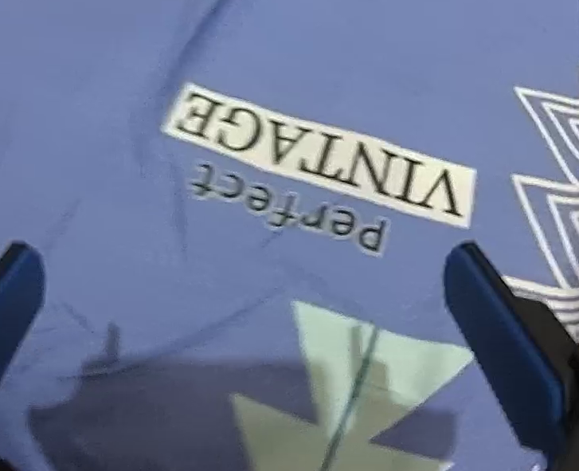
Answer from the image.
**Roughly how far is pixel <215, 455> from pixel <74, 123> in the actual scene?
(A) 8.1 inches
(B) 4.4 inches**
(A)

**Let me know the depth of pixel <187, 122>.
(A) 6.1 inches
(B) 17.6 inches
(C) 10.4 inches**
(C)

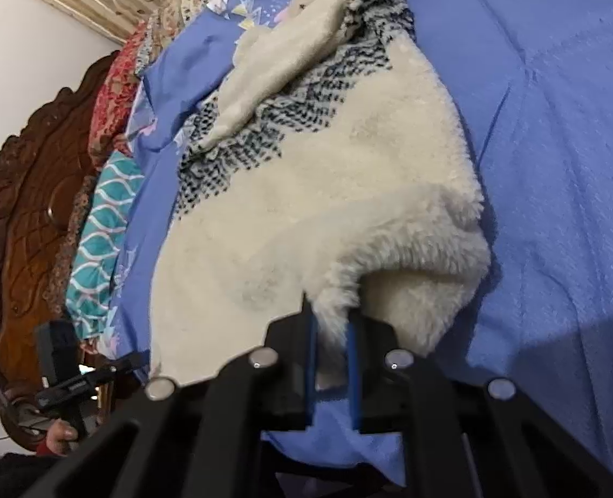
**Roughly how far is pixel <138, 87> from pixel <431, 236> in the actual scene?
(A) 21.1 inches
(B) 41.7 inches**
(B)

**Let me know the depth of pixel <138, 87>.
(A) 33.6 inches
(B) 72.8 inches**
(A)

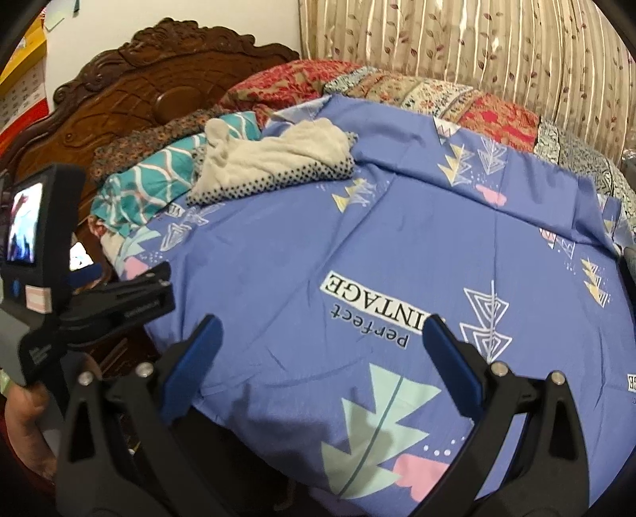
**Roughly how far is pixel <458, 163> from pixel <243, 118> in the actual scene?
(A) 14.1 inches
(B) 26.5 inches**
(B)

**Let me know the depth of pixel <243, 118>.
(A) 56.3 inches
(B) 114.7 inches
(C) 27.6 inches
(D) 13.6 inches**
(C)

